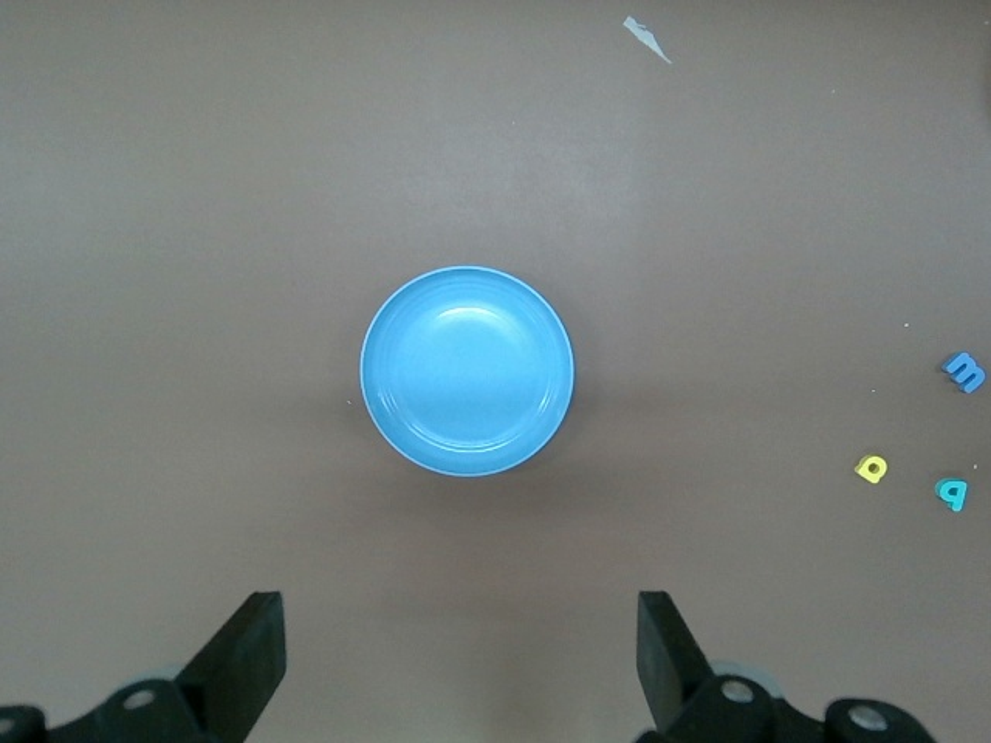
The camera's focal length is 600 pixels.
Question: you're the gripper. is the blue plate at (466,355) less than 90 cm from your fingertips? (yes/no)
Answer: Yes

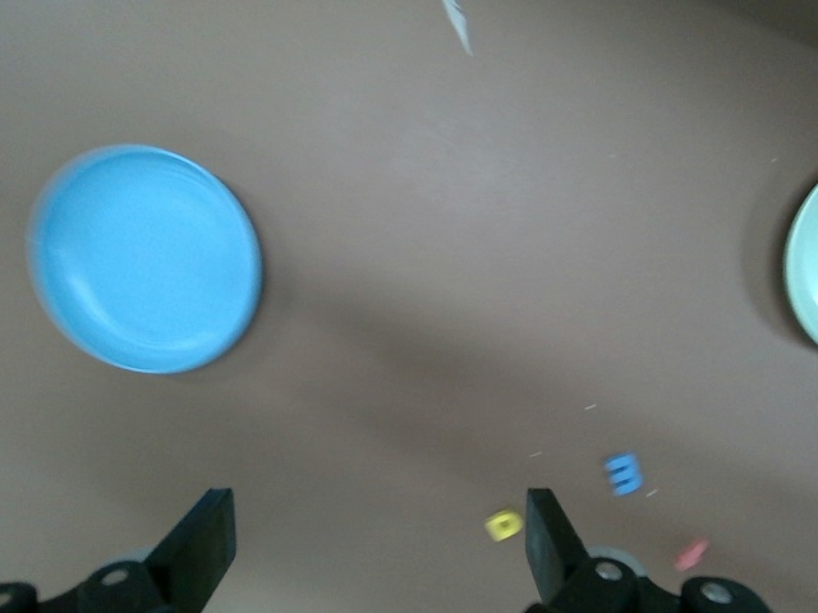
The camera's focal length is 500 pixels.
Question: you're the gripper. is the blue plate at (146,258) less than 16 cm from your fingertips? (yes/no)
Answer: No

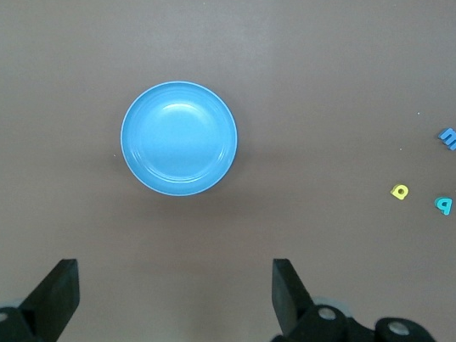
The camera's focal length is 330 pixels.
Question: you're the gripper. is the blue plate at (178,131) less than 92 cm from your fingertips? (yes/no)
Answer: Yes

